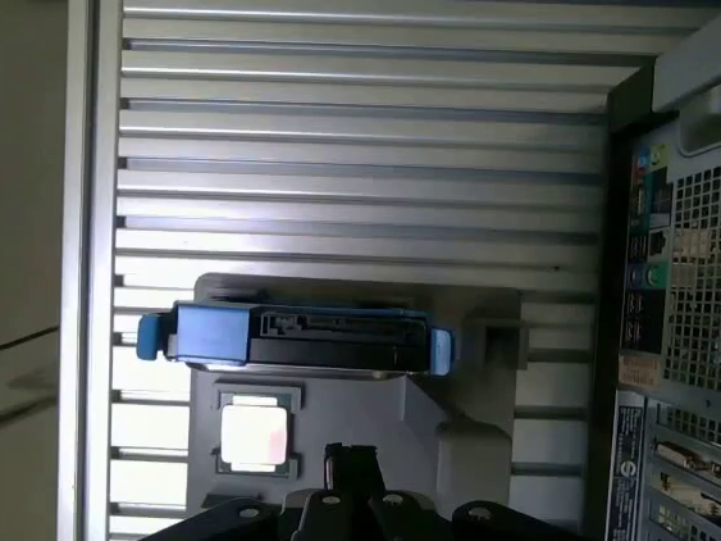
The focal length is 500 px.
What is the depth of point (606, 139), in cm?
32.6
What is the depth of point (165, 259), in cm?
34.1
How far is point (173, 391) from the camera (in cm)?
34.3
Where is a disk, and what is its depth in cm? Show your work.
Location: (297, 340)
Endpoints: (139, 332), (452, 346)
Apparent size = sqrt((452 - 139)^2 + (346 - 332)^2) = 313 px
True size: about 11.0 cm
Distance from the camera = focal length * true size / apparent size = 500 * 11.0 / 313 = 17.6 cm
